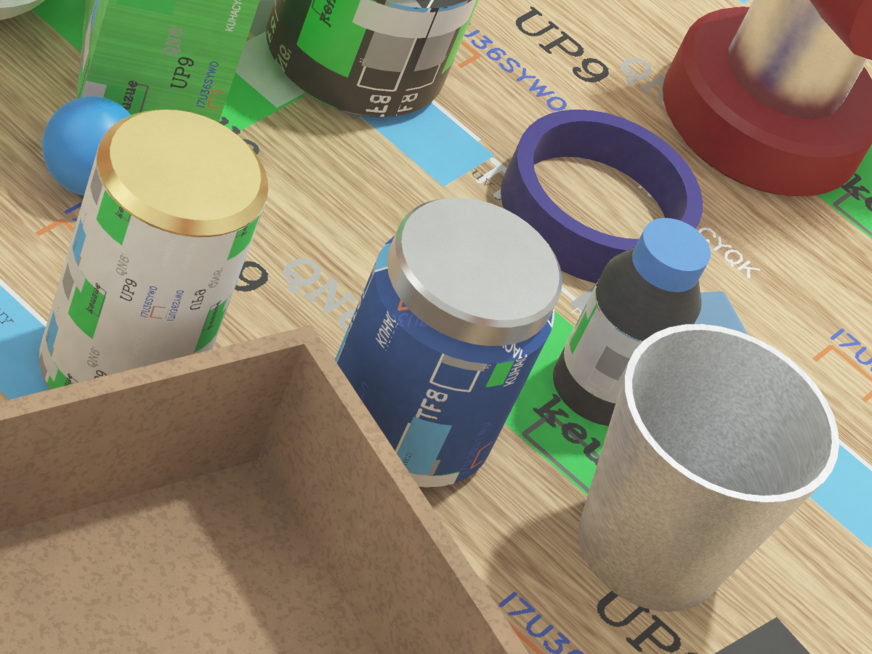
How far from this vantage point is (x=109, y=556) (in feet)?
3.185

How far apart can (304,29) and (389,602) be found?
316 millimetres

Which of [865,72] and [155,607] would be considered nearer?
[155,607]

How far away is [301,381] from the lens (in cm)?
98.4

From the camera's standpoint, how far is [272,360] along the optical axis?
38.31 inches

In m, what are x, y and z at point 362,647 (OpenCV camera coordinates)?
(-0.028, 0.123, 0.979)

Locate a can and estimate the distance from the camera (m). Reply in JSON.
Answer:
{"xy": [153, 246], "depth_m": 0.940}

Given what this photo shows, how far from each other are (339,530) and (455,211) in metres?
0.135

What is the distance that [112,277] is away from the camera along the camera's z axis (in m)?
0.958

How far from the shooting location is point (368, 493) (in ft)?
3.150

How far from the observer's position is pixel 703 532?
3.246 feet

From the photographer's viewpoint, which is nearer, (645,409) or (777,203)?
(645,409)

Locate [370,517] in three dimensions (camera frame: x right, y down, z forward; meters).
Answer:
(-0.025, 0.072, 0.963)

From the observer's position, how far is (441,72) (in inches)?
46.75

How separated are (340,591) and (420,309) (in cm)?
11.6

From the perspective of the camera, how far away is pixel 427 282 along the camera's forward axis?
3.204ft

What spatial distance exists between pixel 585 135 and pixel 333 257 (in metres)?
0.157
